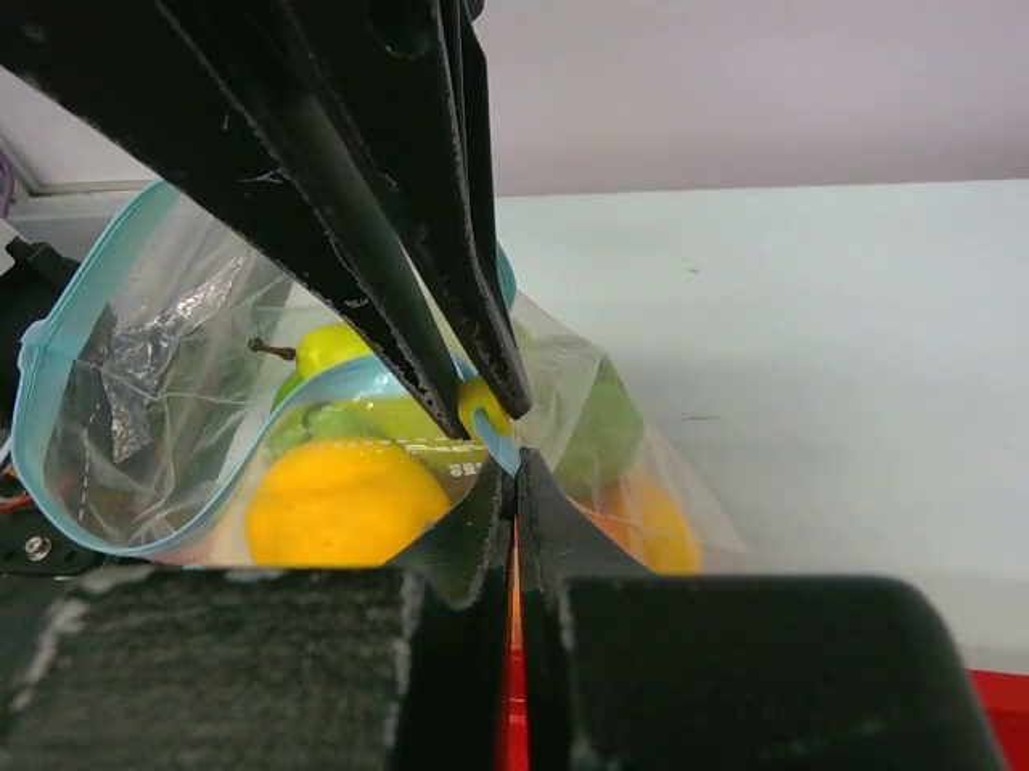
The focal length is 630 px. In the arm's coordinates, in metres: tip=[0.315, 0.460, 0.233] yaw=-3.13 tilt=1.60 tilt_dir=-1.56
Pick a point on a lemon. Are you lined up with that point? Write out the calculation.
Lemon: at (338, 505)
Where the gripper would land, going straight down: (511, 455)
Error right in the image: about -0.062 m
Error up in the image: about 0.022 m (measured parallel to the ground, though from here the point appears below the landing spot)
Image right, in the arm's axes = (cos(yaw), sin(yaw)) = (cos(-3.13), sin(-3.13)) = (-1.000, -0.012)
Image up, in the arm's axes = (-sin(yaw), cos(yaw)) = (0.012, -1.000)
Move = error right * image right + error up * image up = -0.062 * (-1.000, -0.012) + 0.022 * (0.012, -1.000) = (0.062, -0.021) m
Target = tip + move = (0.315, 0.460) + (0.062, -0.021) = (0.377, 0.439) m
Distance to move = sqrt(0.062^2 + (-0.021)^2) = 0.065 m
Lined up (within 0.02 m)? 0.065 >= 0.02, so no
